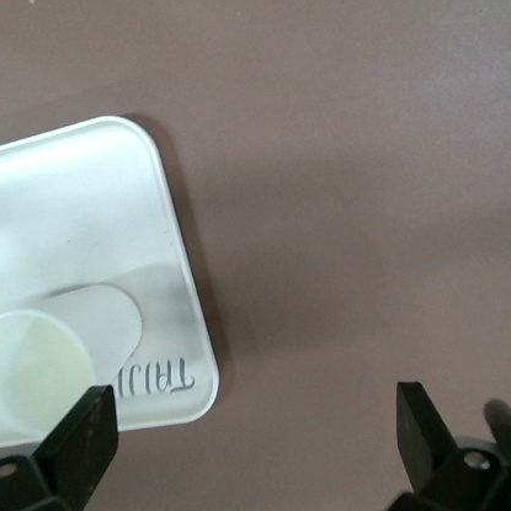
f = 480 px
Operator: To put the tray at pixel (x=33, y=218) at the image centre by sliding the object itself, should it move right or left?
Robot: right
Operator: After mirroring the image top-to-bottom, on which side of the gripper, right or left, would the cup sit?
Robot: left
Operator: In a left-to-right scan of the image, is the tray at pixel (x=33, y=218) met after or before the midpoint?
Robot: before
